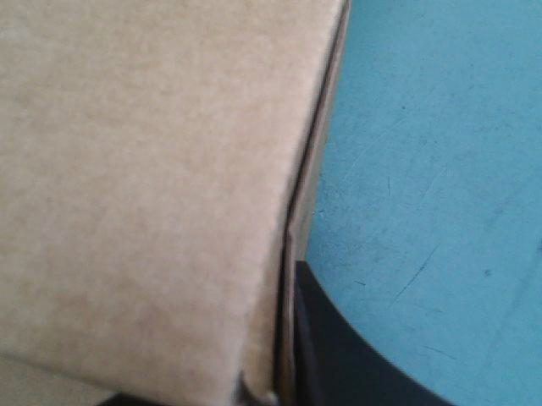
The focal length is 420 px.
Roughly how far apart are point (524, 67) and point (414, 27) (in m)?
0.077

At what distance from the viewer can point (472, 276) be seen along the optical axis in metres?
0.251

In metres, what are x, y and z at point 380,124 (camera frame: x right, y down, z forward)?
(0.074, -0.039, 0.282)

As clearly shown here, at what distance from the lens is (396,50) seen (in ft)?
0.970

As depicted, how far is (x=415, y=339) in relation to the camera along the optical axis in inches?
9.59

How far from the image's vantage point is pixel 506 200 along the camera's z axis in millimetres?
261

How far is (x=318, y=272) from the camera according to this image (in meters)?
0.258

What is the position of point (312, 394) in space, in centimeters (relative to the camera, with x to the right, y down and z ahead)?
(0.6, 3.2, 6.4)

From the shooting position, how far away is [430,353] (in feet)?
0.791

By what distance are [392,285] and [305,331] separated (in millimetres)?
185

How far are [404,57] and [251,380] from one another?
0.890ft

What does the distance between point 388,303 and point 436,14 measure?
20.4 cm

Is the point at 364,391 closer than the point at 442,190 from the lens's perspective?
Yes

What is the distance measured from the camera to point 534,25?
291 mm

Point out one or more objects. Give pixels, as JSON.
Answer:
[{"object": "box", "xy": [153, 187]}]

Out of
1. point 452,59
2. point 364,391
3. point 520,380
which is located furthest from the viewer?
point 452,59

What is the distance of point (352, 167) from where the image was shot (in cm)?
27.5

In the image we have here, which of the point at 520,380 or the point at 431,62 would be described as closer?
the point at 520,380
